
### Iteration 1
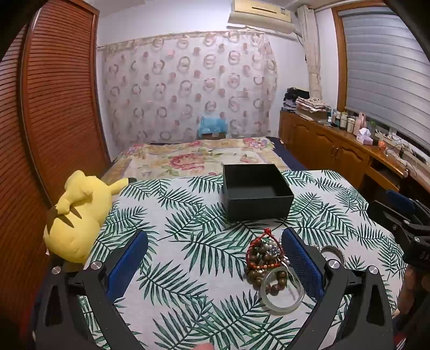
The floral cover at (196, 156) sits 1.28 m from the camera.
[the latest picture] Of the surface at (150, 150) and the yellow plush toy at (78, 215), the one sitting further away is the surface at (150, 150).
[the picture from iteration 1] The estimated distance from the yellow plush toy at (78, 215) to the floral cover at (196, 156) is 0.96 m.

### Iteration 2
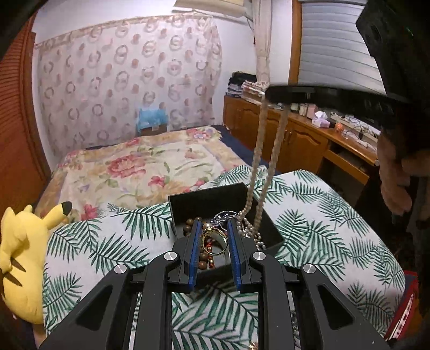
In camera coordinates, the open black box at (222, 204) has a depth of 0.28 m.
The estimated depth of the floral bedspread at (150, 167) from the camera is 0.94 m.

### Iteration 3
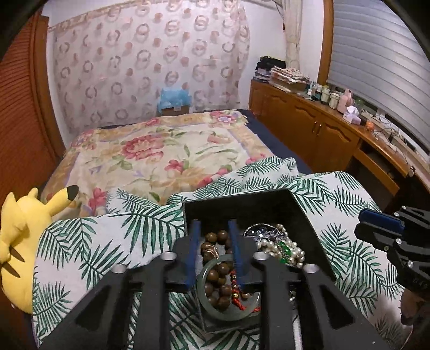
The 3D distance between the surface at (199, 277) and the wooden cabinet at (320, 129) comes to 1.41 m.
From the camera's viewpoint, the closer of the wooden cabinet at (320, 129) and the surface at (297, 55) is the wooden cabinet at (320, 129).
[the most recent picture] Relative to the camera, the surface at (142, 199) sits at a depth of 0.54 m.
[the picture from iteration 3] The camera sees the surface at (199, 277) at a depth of 0.13 m.
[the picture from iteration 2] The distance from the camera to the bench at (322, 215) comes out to 0.30 m.
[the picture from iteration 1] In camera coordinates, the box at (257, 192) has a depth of 0.39 m.
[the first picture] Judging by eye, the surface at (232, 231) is 0.30 m from the camera.
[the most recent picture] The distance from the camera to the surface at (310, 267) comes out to 0.06 m.
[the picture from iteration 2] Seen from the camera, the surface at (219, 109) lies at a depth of 2.12 m.
